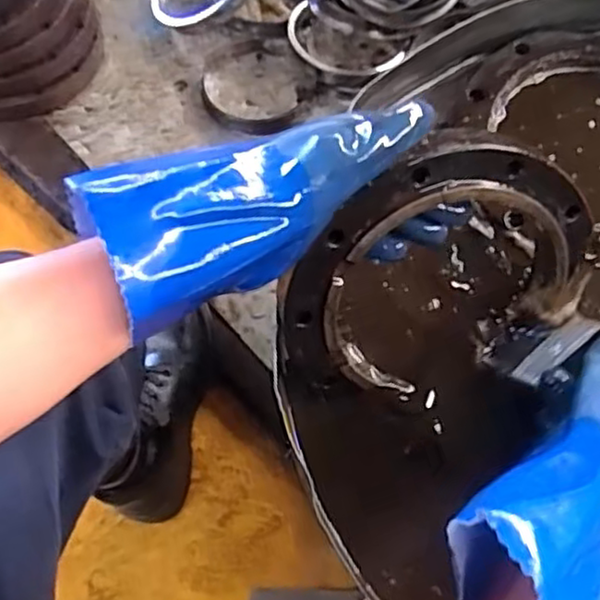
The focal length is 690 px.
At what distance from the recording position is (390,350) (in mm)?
520

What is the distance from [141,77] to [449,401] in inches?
30.09

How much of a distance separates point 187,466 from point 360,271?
400 millimetres

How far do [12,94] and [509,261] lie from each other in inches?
30.12

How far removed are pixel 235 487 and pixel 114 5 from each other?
30.44 inches

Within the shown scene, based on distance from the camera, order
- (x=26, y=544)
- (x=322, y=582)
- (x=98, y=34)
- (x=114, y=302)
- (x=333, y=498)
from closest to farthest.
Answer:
1. (x=114, y=302)
2. (x=26, y=544)
3. (x=333, y=498)
4. (x=322, y=582)
5. (x=98, y=34)

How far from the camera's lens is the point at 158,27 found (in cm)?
105.4

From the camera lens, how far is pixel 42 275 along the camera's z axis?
0.362 m

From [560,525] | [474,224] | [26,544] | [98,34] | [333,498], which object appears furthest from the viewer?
[98,34]

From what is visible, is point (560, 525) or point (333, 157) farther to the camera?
point (333, 157)

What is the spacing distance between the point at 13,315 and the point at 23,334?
0.011 metres

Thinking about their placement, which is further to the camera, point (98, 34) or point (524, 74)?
point (98, 34)

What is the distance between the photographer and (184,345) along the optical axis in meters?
0.824

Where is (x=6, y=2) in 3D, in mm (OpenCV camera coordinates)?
(-361, -369, 862)

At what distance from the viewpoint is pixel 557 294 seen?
0.483 m

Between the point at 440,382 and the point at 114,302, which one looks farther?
the point at 440,382

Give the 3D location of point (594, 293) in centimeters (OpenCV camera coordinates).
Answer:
(22.5, -0.5, 51.1)

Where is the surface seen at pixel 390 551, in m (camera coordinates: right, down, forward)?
(0.061, 0.167, 0.464)

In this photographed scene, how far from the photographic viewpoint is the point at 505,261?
52.9cm

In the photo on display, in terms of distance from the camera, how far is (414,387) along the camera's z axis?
0.508 m

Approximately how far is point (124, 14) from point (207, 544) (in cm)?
77.5

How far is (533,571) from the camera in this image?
26.6cm

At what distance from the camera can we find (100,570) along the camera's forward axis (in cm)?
82.6
